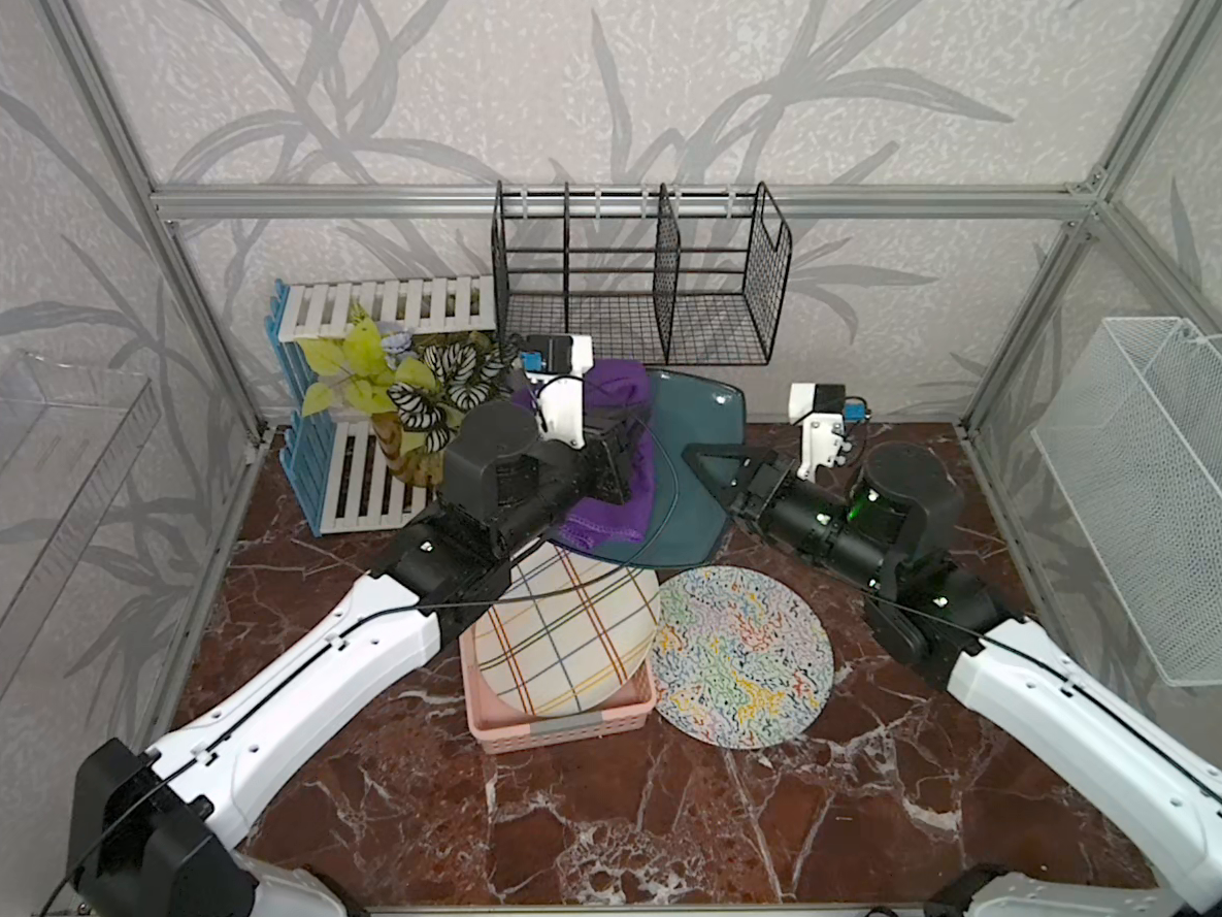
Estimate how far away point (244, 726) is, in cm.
44.4
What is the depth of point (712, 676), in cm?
94.6
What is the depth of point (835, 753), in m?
0.889
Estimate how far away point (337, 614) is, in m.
0.506
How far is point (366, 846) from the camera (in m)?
0.828
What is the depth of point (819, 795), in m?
0.864
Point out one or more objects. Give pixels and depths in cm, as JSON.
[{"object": "colourful mosaic round plate", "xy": [744, 659], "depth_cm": 95.9}, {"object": "blue white slatted crate", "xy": [330, 464], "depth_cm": 115.2}]
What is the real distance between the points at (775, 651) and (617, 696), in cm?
23.4
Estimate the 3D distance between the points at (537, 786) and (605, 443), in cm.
46.5
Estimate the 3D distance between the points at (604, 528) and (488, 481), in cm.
18.1
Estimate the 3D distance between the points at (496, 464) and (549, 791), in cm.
50.0
